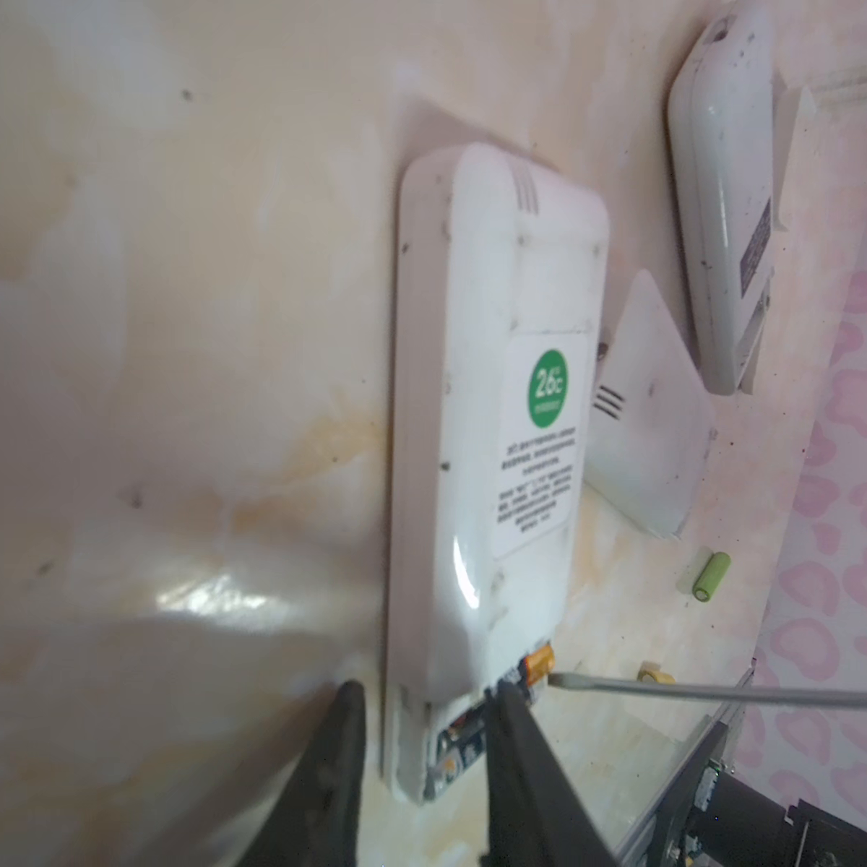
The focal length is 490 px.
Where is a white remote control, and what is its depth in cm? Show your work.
Location: (500, 420)
Endpoints: (482, 757), (506, 152)
Size in pixels = sqrt((506 - 482)^2 + (757 - 152)^2) = 605 px
Physical size: about 11.9 cm
Depth = focal length * physical size / size in pixels = 490 * 11.9 / 605 = 9.6 cm
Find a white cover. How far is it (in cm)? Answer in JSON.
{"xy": [646, 420], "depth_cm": 14.2}
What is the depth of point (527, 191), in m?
0.083
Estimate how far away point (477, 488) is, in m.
0.088
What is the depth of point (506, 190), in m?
0.079
